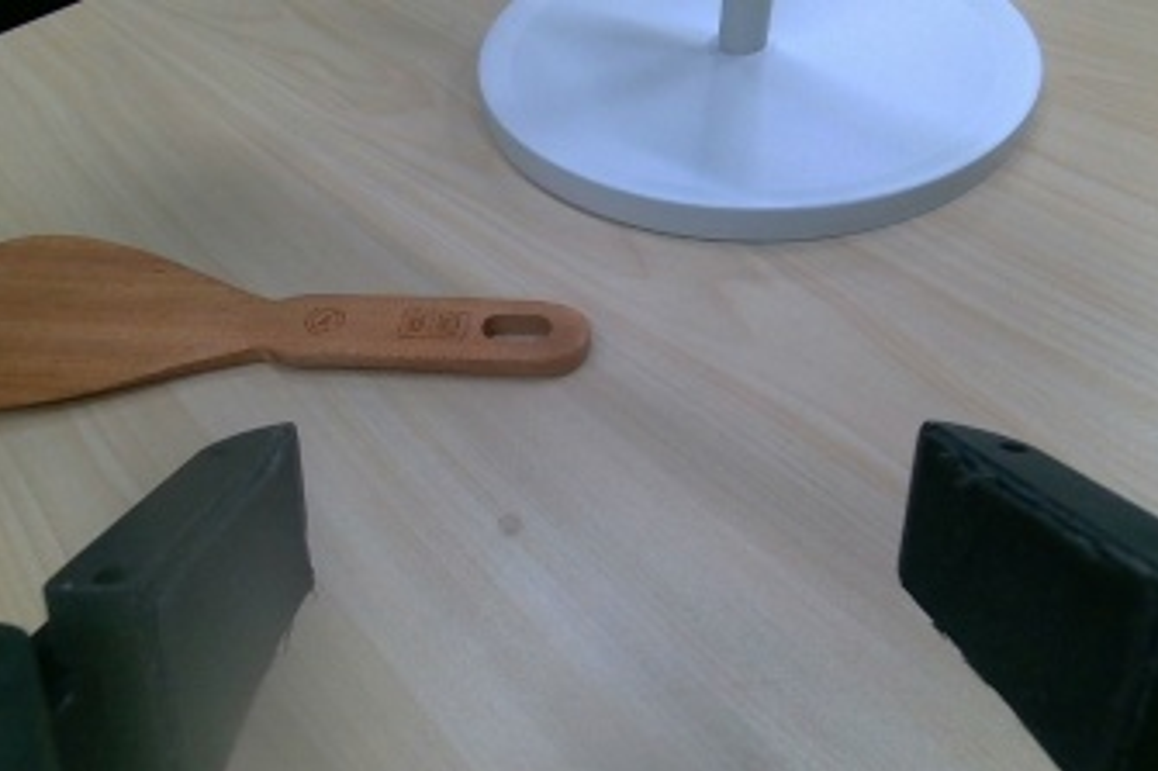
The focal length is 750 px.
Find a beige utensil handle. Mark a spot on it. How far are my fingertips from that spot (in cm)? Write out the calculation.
Where the fingertips would meet: pixel (597, 457), depth ≈ 11.2 cm
Beige utensil handle: pixel (464, 337), depth ≈ 21.4 cm
Forward = object depth − fingertip depth = 21.4 − 11.2 = 10.2 cm
Right of the fingertips ≈ -3.0 cm
Down from the fingertips ≈ -2.8 cm
Distance = √(forward² + right² + down²) = √(10.2² + (-3.0)² + (-2.8)²) = 11.0 cm
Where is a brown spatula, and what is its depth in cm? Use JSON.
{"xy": [63, 319], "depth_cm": 23.9}
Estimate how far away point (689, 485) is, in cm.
18.8
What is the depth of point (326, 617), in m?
0.176
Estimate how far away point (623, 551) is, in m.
0.179
